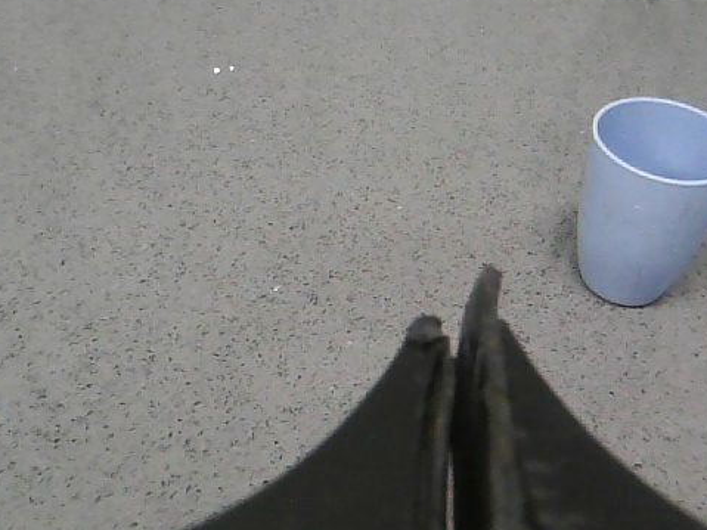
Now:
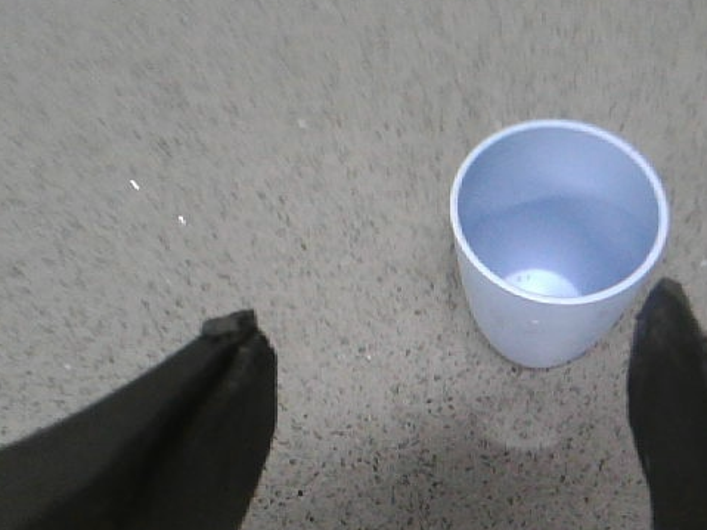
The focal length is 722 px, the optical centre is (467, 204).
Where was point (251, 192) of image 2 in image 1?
[419, 159]
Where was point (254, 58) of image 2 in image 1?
[436, 88]
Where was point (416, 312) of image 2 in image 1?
[529, 253]
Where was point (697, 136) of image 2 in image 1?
out of view
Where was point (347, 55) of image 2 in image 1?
[503, 100]
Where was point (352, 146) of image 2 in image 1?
[497, 150]
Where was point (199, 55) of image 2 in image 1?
[398, 79]
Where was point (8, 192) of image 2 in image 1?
[249, 122]
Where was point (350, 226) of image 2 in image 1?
[488, 193]
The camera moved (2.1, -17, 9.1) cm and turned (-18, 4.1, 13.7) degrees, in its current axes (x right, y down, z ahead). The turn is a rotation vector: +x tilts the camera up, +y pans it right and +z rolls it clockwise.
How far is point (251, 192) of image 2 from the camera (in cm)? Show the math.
Same point in image 1: (419, 159)
Lens distortion: small
With the camera's turn undone = (419, 159) rotated by (18, -4.1, -13.7) degrees = (323, -60)
Parallax in y = -60 - 192 = -252 px
Pixels from centre = -60 - 204 = -264 px
Depth = (focal length · move down - pixels from centre · move ahead) / parallax = (722 · (-17) - (-264) · 9.1) / (-252) = (-12274 - (-2402.4)) / (-252) = -9871.6 / (-252) = 39.2 cm
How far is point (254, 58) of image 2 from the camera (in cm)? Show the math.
Same point in image 1: (436, 88)
Lens distortion: small
With the camera's turn undone = (436, 88) rotated by (18, -4.1, -13.7) degrees = (319, -146)
Parallax in y = -146 - 58 = -204 px
Pixels from centre = -146 - 204 = -350 px
Depth = (focal length · move down - pixels from centre · move ahead) / parallax = (722 · (-17) - (-350) · 9.1) / (-204) = (-12274 - (-3185)) / (-204) = -9089 / (-204) = 44.6 cm
